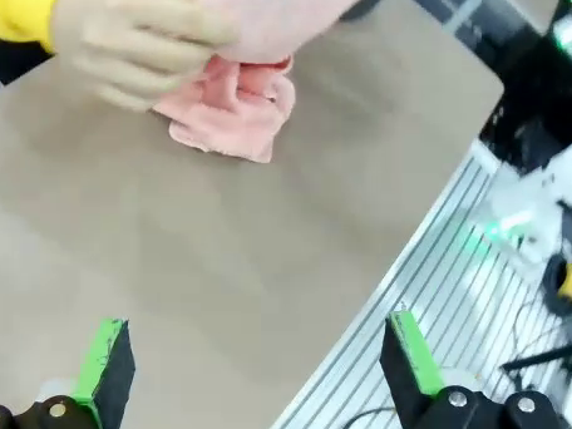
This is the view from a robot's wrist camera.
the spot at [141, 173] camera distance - 59.8 cm
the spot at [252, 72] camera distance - 62.3 cm
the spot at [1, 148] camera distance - 53.5 cm
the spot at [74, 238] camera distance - 53.2 cm
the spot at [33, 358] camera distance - 46.2 cm
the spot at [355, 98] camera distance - 79.3 cm
